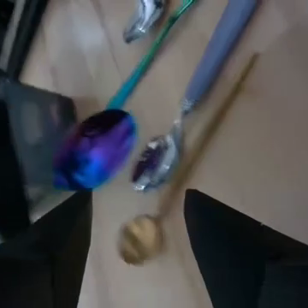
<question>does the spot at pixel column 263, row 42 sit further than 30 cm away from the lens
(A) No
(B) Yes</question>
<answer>A</answer>
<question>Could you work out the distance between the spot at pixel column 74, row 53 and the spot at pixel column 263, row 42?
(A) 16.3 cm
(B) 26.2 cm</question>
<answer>B</answer>
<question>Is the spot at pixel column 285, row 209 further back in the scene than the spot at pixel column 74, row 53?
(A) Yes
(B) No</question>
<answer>B</answer>
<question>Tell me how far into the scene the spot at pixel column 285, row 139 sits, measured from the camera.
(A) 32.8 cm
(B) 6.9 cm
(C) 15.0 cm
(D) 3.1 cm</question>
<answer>C</answer>
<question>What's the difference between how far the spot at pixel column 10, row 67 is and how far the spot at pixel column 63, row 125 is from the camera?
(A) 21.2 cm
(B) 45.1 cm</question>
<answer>A</answer>
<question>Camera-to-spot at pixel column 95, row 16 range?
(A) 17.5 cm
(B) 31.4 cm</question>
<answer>B</answer>
